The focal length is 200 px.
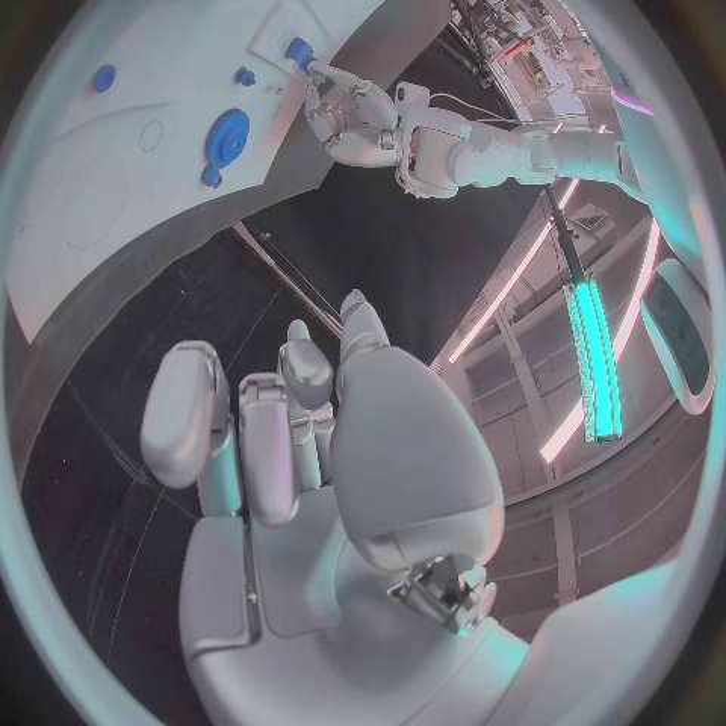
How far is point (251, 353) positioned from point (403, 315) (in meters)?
0.812

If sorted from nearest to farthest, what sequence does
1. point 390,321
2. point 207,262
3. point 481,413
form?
point 207,262, point 390,321, point 481,413

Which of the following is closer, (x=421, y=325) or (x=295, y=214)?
(x=295, y=214)

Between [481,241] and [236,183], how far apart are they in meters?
1.124

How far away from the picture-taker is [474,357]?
2.837 m

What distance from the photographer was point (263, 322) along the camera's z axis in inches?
32.51

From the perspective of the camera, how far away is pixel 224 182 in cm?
21.4

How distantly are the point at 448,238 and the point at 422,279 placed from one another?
22.5 centimetres

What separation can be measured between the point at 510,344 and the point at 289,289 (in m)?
2.477

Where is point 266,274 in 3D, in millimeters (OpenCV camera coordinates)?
(-417, -329, 872)

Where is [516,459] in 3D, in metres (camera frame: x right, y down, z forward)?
(1.843, 0.892, 1.818)

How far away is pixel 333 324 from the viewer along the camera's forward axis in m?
1.101

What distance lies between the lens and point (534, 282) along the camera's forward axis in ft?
7.495

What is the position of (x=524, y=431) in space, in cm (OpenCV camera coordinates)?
(195.4, 65.0, 184.9)

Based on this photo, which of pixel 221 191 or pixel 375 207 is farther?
pixel 375 207

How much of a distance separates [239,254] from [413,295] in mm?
899

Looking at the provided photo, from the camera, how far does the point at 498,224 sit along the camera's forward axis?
2.780ft

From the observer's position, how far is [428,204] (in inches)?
33.42

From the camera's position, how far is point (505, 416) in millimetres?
2130

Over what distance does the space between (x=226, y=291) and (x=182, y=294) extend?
0.597ft

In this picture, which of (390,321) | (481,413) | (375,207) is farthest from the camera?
(481,413)

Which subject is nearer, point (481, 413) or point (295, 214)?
point (295, 214)

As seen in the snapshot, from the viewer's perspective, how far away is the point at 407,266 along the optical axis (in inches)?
39.80
